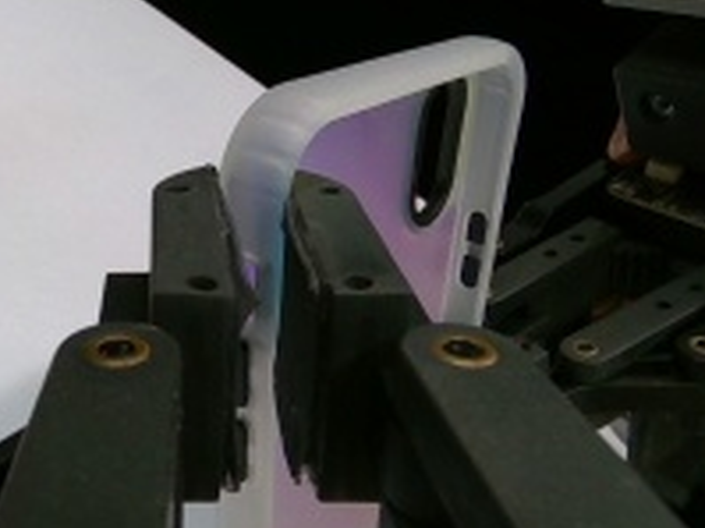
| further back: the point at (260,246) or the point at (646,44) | The point at (646,44) |
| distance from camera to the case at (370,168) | 6 in |
